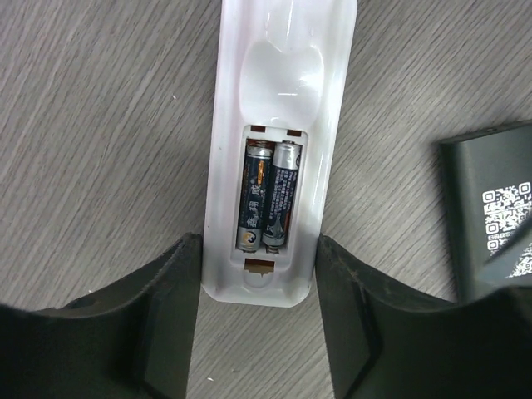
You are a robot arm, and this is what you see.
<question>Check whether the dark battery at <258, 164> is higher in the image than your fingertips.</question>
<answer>Yes.</answer>
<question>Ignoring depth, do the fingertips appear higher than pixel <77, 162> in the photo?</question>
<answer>No.</answer>
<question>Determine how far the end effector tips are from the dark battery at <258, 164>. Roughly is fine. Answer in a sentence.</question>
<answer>The dark battery at <258, 164> is 0.04 m away.</answer>
